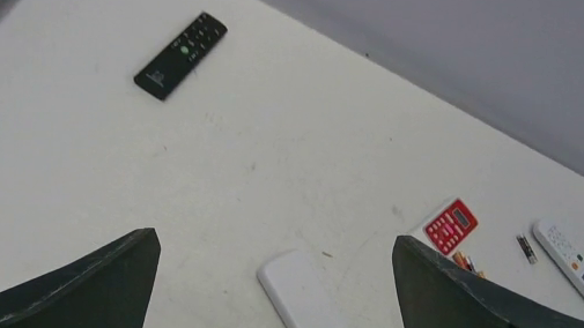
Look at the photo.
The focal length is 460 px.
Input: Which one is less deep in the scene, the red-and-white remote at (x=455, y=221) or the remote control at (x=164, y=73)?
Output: The remote control is the nearer one.
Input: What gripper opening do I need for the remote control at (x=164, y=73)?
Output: It measures about 3.7 cm.
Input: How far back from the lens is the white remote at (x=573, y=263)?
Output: It's roughly 64.7 cm from the lens.
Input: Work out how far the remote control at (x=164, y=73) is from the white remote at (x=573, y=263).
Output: Roughly 61.1 cm in a straight line.
